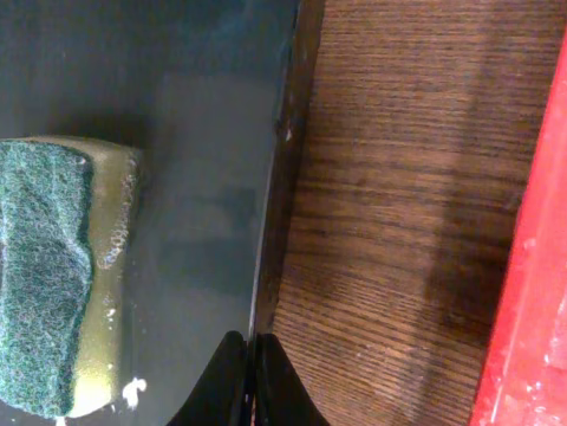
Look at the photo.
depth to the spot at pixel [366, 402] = 11.9 centimeters.
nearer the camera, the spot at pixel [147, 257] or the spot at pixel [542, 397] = The spot at pixel [542, 397].
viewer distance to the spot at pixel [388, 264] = 11.6 centimeters.
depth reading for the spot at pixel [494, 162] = 10.8 centimeters.
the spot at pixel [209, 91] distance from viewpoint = 12.6 centimeters.
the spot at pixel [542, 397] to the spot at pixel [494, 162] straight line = 6.2 centimeters.
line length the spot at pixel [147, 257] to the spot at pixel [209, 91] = 6.2 centimeters.
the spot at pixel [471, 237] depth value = 11.0 centimeters.
